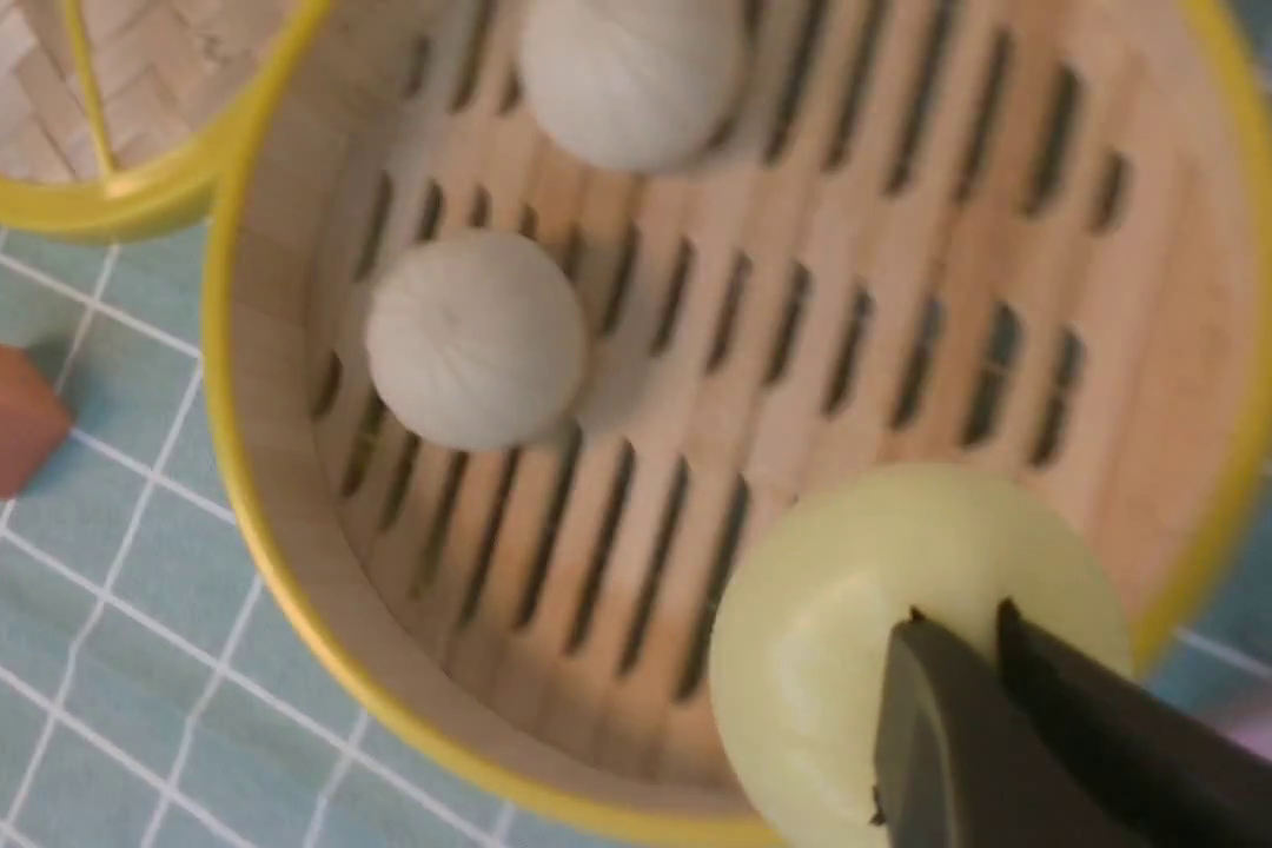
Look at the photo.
Input: Not the length, the width: how wide is the off-white bun @ column 474, row 325, in cm? Answer in a sentence.
Output: From the image, the width of the off-white bun @ column 474, row 325 is estimated at 4.9 cm.
Input: Which is further off, the yellow-rimmed woven bamboo lid @ column 54, row 101 or the off-white bun @ column 474, row 325? Answer in a sentence.
Output: Between the yellow-rimmed woven bamboo lid @ column 54, row 101 and the off-white bun @ column 474, row 325, the one lying at greater depth is the yellow-rimmed woven bamboo lid.
